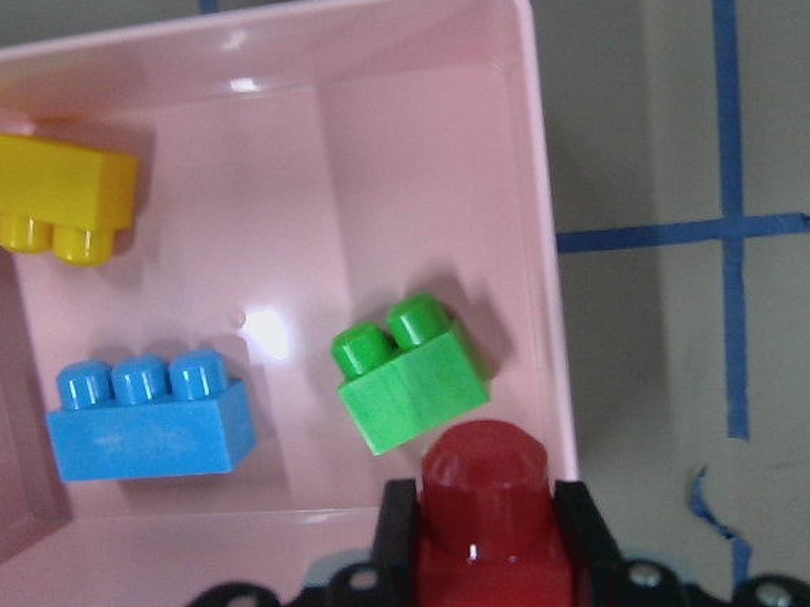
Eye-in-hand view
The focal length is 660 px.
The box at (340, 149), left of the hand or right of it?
left
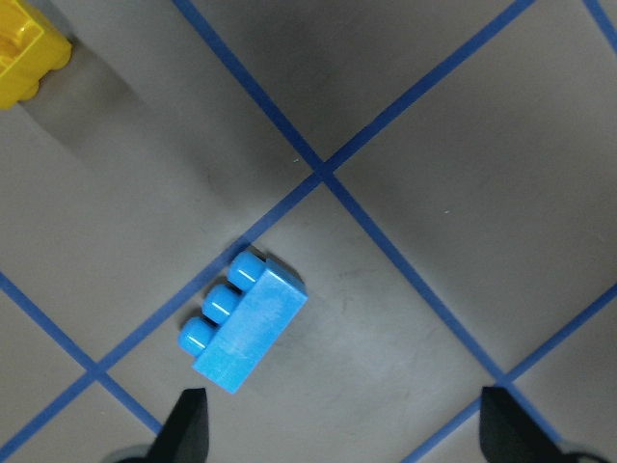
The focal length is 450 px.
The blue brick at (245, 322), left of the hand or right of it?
left
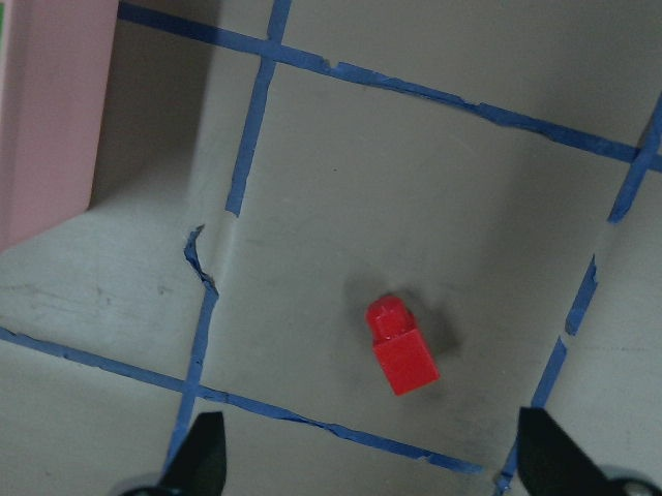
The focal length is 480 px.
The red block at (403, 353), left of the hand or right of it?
right
